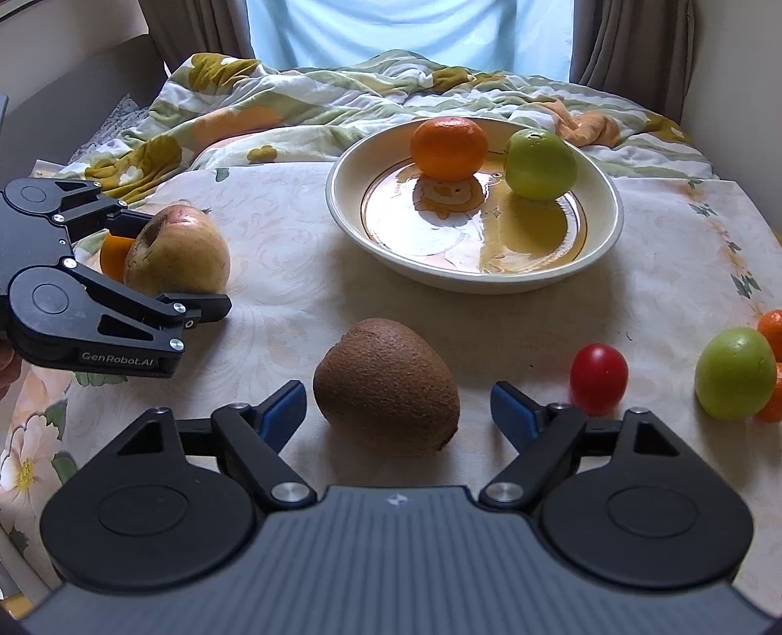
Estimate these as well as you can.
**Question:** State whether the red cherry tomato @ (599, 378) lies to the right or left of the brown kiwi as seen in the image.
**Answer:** Right

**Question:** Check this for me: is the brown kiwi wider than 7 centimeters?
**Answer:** Nope

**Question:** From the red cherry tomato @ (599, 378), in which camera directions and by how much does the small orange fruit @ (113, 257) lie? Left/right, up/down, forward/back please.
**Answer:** Left: 28.5 centimeters, up: 6.4 centimeters, forward: 5.8 centimeters

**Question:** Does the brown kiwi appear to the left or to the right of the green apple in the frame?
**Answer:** Left

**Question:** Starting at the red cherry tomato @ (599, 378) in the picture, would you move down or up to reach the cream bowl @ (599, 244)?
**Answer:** Up

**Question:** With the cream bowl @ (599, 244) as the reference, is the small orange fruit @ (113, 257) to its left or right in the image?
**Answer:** Left

